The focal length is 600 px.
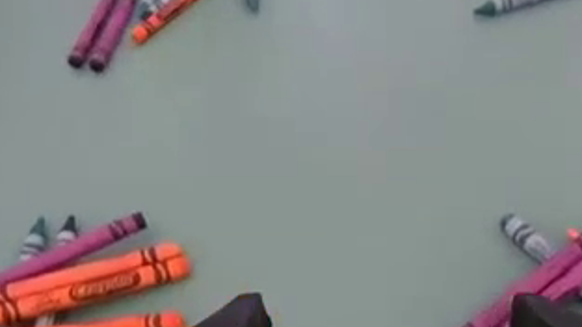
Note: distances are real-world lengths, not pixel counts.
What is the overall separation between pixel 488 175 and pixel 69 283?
0.203 meters

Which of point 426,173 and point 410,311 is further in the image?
point 426,173

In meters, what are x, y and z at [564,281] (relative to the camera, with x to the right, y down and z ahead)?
(0.109, 0.047, 0.229)

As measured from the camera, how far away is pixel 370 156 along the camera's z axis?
31.6 centimetres

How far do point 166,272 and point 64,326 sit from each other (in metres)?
0.047

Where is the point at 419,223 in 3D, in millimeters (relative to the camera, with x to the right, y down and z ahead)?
(61, 29, 282)

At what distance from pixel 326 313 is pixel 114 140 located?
16.2 cm

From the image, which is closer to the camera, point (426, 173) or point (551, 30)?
point (426, 173)

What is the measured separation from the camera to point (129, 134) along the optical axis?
1.129 feet

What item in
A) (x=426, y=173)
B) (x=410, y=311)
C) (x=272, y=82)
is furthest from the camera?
(x=272, y=82)

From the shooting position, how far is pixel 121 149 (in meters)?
0.336

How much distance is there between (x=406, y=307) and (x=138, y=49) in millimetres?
249

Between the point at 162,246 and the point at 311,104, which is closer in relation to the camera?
the point at 162,246

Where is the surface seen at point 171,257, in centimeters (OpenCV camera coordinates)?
(-5.2, 4.2, 26.8)

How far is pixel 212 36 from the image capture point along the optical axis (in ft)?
1.330

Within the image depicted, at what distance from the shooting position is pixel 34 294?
252mm

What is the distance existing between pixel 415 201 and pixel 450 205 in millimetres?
17

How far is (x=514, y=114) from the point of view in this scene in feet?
1.074

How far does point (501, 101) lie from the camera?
13.21 inches

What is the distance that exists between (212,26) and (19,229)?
7.24 inches

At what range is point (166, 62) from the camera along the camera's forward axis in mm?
388

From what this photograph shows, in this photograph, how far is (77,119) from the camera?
1.171 feet

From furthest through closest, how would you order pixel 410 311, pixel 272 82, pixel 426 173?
1. pixel 272 82
2. pixel 426 173
3. pixel 410 311
